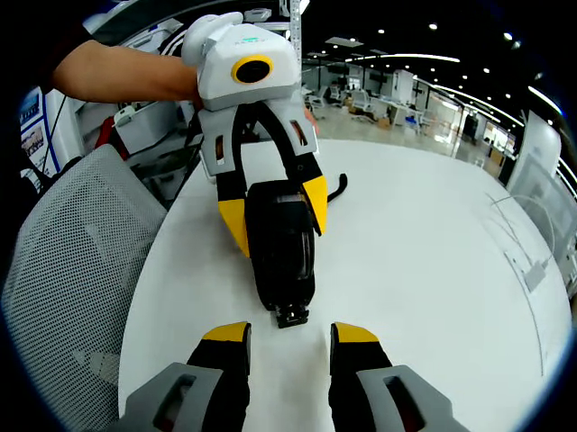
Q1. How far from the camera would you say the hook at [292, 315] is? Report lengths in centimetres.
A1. ~13.4 centimetres

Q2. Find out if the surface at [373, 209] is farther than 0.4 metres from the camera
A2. No

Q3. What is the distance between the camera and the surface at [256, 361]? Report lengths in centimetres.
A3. ~12.0 centimetres

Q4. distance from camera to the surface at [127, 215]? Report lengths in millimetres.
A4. ~188 millimetres

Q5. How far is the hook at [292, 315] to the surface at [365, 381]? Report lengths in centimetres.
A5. ~9.0 centimetres

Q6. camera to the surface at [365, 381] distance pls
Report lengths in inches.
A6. ~1.9 inches

